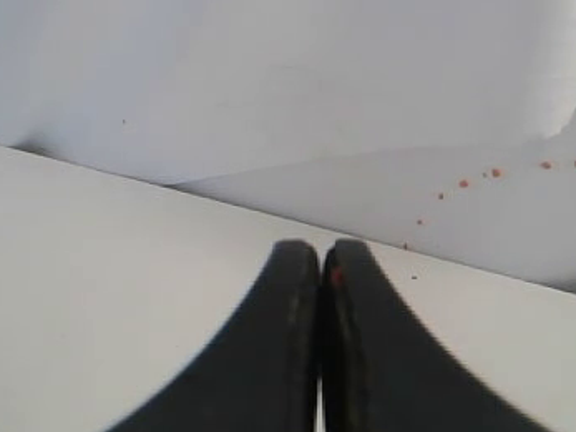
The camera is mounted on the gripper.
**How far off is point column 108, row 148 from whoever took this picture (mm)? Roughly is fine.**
about 836 millimetres

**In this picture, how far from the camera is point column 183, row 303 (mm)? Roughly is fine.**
about 681 millimetres

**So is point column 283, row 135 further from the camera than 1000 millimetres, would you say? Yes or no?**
no

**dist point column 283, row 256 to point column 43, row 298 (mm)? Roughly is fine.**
about 614 millimetres

